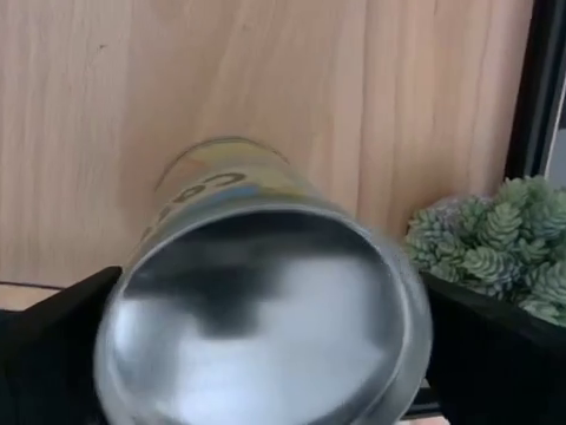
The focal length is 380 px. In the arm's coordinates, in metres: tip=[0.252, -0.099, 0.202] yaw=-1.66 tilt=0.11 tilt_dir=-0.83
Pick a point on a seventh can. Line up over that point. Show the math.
Seventh can: at (260, 312)
Where the gripper would land: (263, 279)
Gap right in the picture ~ -0.004 m
Gap up in the picture ~ 0.003 m
Picture right, in the arm's axes = (cos(yaw), sin(yaw)) = (cos(-1.66), sin(-1.66)) = (-0.089, -0.996)
Picture up, in the arm's axes = (-sin(yaw), cos(yaw)) = (0.996, -0.089)
Move = gap right * picture right + gap up * picture up = -0.004 * (-0.089, -0.996) + 0.003 * (0.996, -0.089) = (0.003, 0.004) m
Target = tip + move = (0.252, -0.099) + (0.003, 0.004) = (0.255, -0.095) m
Distance to move = sqrt(0.003**2 + 0.004**2) = 0.005 m
Lined up to begin with (within 0.02 m)? 0.005 < 0.02, so yes
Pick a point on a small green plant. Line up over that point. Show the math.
Small green plant: at (495, 241)
Where the gripper would land: (263, 279)
Gap right in the picture ~ 0.173 m
Gap up in the picture ~ -0.037 m (measured parallel to the ground, though from here the point appears above the landing spot)
Picture right, in the arm's axes = (cos(yaw), sin(yaw)) = (cos(-1.66), sin(-1.66)) = (-0.089, -0.996)
Picture up, in the arm's axes = (-sin(yaw), cos(yaw)) = (0.996, -0.089)
Move = gap right * picture right + gap up * picture up = 0.173 * (-0.089, -0.996) + (-0.037) * (0.996, -0.089) = (-0.052, -0.169) m
Target = tip + move = (0.252, -0.099) + (-0.052, -0.169) = (0.200, -0.268) m
Distance to move = sqrt((-0.052)**2 + (-0.169)**2) = 0.177 m
Lined up to begin with (within 0.02 m)? 0.177 >= 0.02, so no
